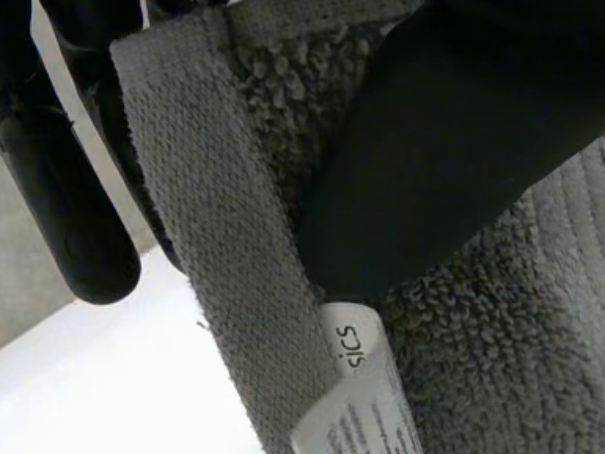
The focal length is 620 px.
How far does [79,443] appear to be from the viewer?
1.520ft

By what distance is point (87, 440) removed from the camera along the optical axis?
461 mm

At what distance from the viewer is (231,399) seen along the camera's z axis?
1.411 feet

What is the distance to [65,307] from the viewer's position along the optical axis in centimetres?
72.4

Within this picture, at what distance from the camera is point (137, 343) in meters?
0.56

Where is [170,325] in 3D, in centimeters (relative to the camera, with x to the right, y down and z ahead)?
(-12.3, 9.2, 56.4)

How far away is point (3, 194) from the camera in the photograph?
68.4 centimetres

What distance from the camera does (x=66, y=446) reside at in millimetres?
467

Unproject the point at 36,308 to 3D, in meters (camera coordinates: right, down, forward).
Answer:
(-0.318, 0.098, 0.719)

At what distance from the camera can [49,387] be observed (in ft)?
1.86

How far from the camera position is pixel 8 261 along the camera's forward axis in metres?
0.70
